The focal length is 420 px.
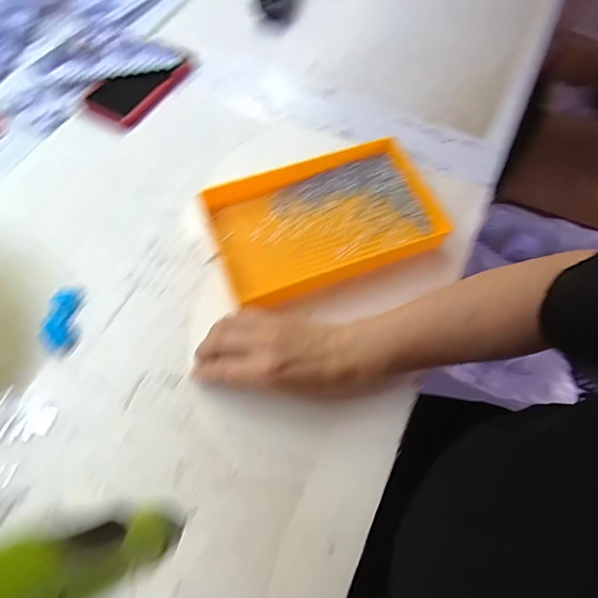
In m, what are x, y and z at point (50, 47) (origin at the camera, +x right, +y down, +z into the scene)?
(-0.354, -0.359, 0.606)

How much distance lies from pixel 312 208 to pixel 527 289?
0.798 ft

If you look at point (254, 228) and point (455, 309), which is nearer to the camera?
point (455, 309)

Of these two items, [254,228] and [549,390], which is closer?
[254,228]

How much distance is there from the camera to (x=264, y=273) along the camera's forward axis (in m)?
0.446

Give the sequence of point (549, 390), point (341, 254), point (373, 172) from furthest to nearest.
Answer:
point (549, 390), point (373, 172), point (341, 254)

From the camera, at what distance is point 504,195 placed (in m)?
1.316

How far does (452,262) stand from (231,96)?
36.3 centimetres

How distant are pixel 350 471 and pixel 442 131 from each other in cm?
44.3

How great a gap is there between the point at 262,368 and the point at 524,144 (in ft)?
3.335

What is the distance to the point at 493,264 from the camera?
0.973 m

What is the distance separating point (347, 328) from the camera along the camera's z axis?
0.390m

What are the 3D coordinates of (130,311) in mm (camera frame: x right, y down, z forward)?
(-174, 13, 439)

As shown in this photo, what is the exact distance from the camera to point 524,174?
1174mm

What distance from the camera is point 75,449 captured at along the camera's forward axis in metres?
0.374

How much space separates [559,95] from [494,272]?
123.0 centimetres

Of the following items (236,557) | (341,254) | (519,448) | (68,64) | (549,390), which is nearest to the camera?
(236,557)

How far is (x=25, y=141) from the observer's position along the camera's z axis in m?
0.541

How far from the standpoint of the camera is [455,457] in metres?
0.409

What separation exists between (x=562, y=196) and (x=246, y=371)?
1219 millimetres

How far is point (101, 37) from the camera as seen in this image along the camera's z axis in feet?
1.955

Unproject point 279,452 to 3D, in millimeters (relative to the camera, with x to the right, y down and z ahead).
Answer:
(-18, 138, 381)

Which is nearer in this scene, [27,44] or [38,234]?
[38,234]
